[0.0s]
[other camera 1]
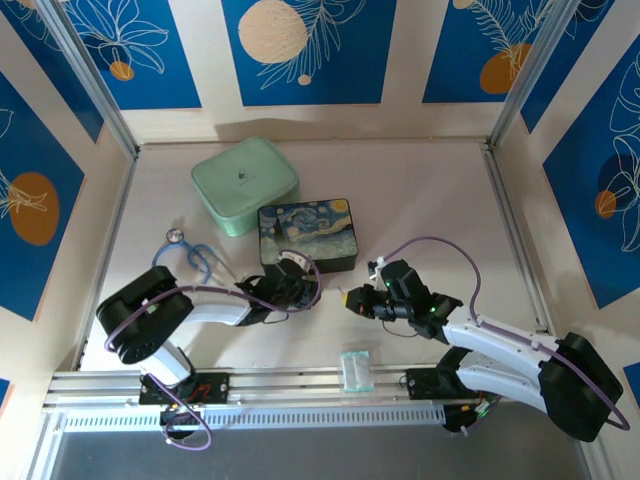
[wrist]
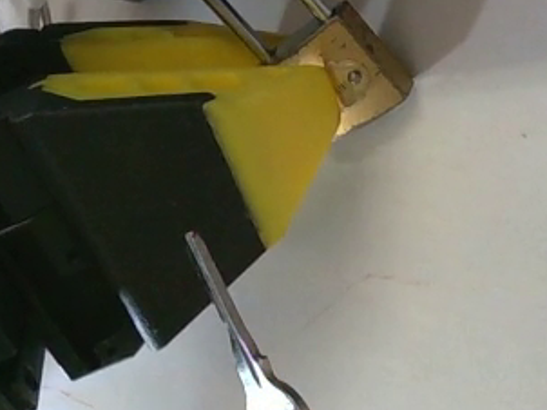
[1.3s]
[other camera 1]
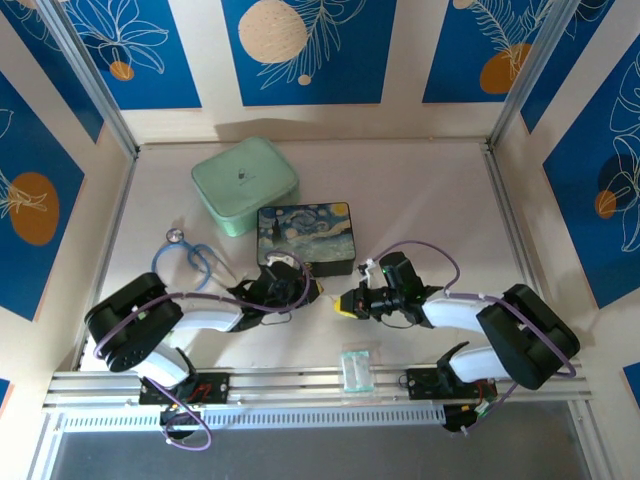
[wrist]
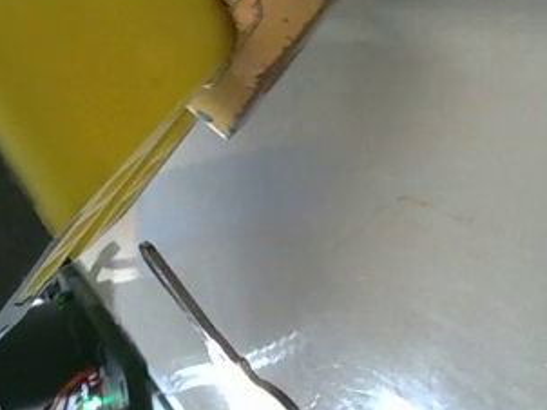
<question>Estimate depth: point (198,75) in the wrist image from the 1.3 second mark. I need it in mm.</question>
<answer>101</answer>
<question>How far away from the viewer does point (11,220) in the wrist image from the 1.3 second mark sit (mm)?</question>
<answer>98</answer>
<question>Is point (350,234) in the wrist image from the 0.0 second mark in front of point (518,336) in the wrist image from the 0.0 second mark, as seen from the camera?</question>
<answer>Nope.</answer>
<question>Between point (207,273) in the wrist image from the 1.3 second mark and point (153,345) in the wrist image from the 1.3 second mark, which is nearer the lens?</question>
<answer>point (207,273) in the wrist image from the 1.3 second mark</answer>
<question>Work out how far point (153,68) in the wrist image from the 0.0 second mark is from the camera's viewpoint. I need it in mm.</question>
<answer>181</answer>
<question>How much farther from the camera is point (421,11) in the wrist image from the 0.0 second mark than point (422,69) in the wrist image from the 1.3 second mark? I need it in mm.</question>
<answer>46</answer>
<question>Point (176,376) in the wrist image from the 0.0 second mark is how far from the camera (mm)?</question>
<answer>255</answer>
